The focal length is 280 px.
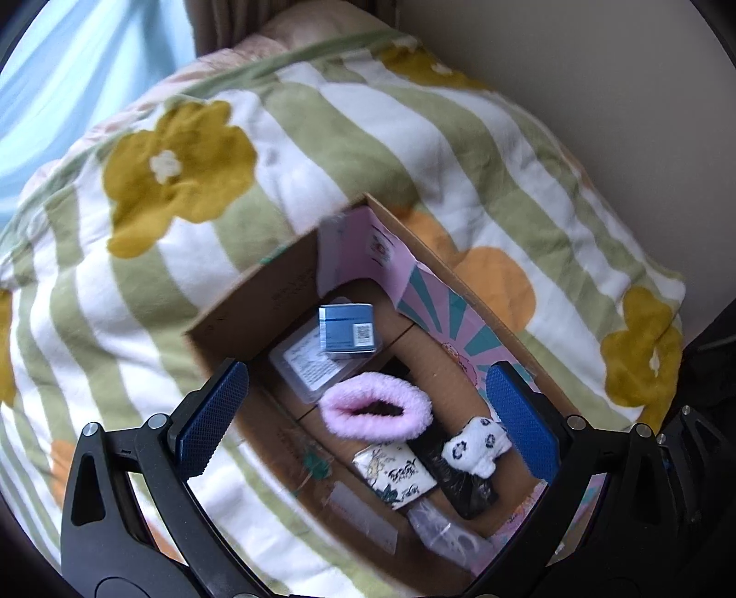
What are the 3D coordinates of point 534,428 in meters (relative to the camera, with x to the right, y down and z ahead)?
(0.050, 0.045, 0.067)

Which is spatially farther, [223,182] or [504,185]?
[504,185]

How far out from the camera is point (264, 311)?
0.695 feet

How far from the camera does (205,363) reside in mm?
159

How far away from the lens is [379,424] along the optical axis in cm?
17.3

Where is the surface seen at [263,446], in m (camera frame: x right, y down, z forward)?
(-0.065, 0.101, 0.144)

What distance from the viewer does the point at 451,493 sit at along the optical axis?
18.4cm

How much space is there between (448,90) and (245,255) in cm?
37.1

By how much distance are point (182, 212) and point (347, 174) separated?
0.615 feet

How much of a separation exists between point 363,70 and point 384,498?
62.2cm

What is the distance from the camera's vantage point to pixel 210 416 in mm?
74

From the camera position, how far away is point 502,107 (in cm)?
34.3

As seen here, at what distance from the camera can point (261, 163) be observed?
288 millimetres

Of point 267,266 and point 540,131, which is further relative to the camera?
point 540,131

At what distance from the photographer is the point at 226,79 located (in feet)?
1.177

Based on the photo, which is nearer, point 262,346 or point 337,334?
point 337,334

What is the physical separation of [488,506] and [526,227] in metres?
0.314

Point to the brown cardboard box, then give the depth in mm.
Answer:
(295, 285), 221 mm
